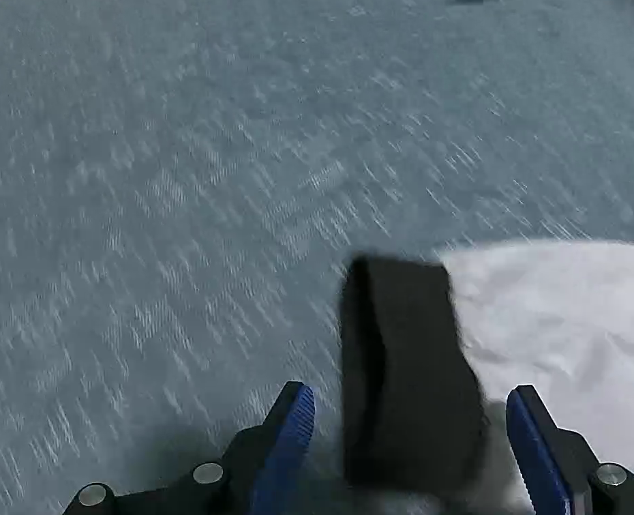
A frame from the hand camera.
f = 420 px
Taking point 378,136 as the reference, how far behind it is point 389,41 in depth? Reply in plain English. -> Estimated 54 mm.
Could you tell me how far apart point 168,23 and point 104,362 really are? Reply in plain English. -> About 240 mm apart.
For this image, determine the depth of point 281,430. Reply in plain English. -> 93 mm, roughly.
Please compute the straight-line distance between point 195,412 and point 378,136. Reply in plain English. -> Close to 168 mm.
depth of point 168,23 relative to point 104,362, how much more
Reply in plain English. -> 111 mm.
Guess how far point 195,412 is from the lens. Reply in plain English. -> About 149 mm.
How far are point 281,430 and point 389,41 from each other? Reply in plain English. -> It comes to 281 mm.
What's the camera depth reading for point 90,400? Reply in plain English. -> Close to 145 mm.
